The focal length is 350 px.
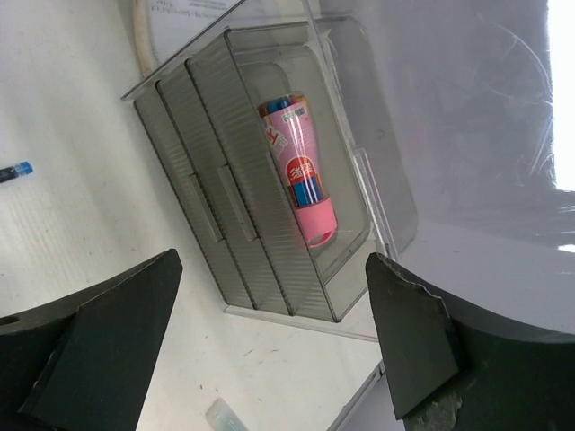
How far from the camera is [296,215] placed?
0.28 m

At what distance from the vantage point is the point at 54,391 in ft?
0.23

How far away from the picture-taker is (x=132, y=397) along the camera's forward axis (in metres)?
0.11

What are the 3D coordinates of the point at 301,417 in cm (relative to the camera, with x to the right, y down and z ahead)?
(1.9, 27.1, 48.0)

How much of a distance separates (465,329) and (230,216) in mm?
279

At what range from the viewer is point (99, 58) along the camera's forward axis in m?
0.33

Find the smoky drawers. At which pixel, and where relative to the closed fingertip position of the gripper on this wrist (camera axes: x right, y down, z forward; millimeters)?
[225, 206], offset (-51, -30, 180)

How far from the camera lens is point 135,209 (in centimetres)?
34.0

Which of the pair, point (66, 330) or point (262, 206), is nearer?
point (66, 330)

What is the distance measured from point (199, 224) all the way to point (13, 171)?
0.531 feet

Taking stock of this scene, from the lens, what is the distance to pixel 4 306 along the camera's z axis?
10.36 inches

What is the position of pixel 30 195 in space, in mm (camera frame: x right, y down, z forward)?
(-207, -21, 280)

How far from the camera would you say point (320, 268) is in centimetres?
32.4

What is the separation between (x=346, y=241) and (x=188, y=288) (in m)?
0.18

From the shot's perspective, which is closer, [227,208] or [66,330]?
[66,330]

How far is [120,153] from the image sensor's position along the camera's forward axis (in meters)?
0.34

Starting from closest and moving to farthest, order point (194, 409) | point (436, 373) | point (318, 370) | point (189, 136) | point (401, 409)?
point (436, 373), point (401, 409), point (189, 136), point (194, 409), point (318, 370)

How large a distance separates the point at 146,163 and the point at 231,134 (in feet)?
0.40

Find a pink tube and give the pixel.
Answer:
[301, 171]
